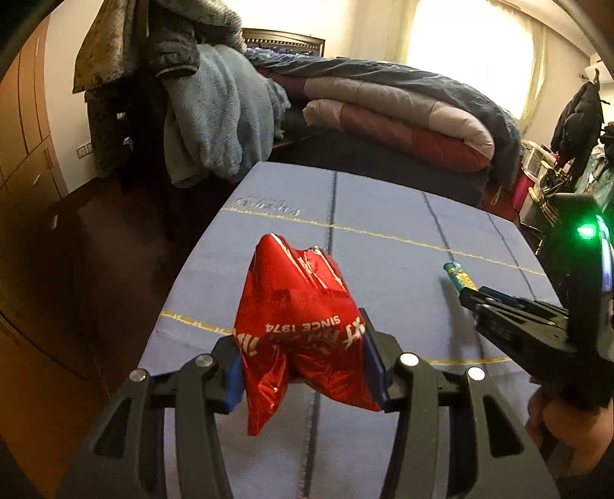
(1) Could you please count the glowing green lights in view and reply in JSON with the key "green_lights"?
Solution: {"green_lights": 1}
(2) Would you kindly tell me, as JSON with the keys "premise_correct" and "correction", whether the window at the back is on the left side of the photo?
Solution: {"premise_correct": false, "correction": "The bright window at the back is on the right side of the photo, not the left."}
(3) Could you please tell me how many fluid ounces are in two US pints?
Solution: Two US pints contain 32 US fluid ounces.
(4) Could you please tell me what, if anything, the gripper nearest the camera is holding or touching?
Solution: It is holding a crumpled, shiny red foil bag between its jaws.
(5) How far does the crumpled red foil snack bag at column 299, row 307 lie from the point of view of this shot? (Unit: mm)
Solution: 88 millimeters
